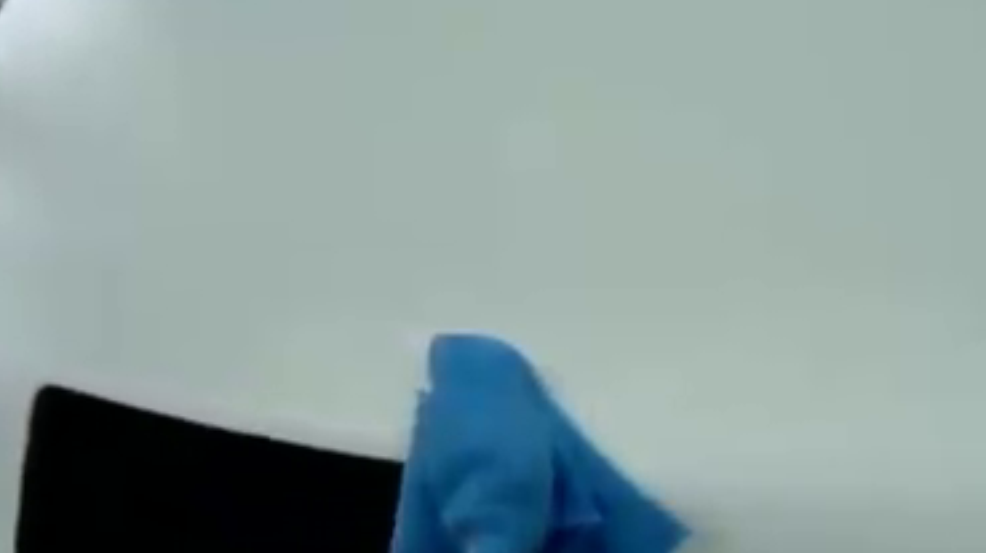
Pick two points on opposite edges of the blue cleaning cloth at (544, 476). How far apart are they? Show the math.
Actual size ≈ 5.2 cm
Edge pixels: (410, 451), (646, 495)
Size in pixels = √((646 − 410)² + (495 − 451)²) = 240 px
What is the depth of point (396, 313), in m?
0.163
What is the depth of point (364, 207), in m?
0.177
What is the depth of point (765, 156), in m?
0.145
